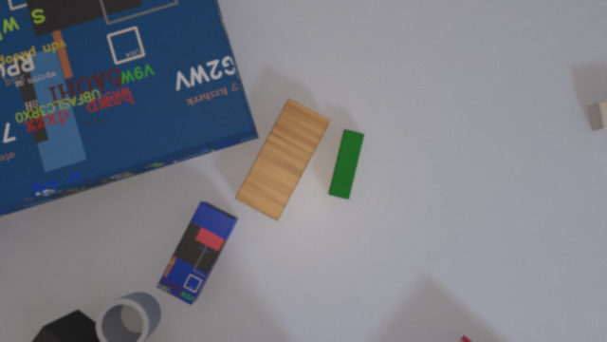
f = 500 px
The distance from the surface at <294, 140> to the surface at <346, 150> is 4.2cm.
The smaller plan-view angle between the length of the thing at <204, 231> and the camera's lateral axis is 63°.
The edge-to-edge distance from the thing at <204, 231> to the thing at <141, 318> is 1.3cm.
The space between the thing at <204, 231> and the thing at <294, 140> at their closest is 1.3cm.
